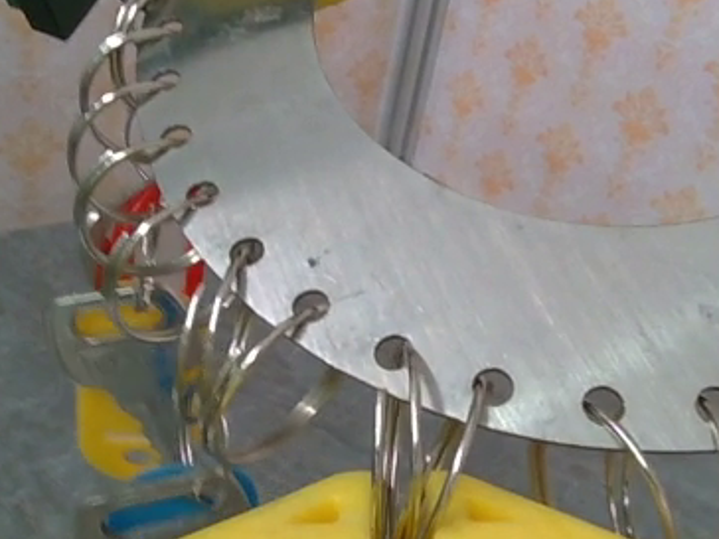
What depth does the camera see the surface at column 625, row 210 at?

About 68.4 cm.

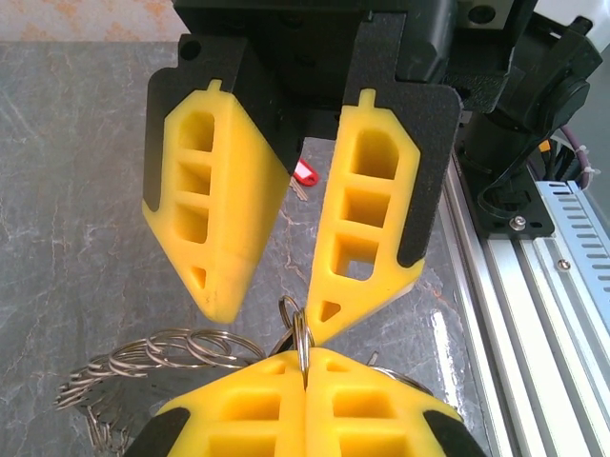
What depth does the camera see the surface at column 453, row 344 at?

About 28.9 cm.

